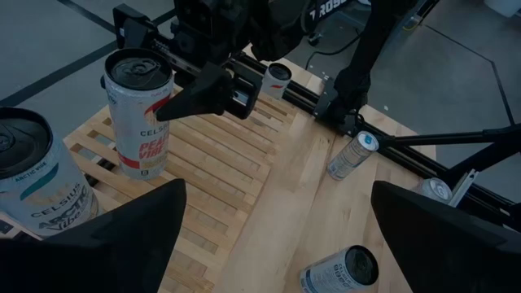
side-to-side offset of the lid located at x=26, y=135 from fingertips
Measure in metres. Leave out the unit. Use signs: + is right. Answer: -0.162
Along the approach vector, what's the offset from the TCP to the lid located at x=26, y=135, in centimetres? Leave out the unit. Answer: 6.3
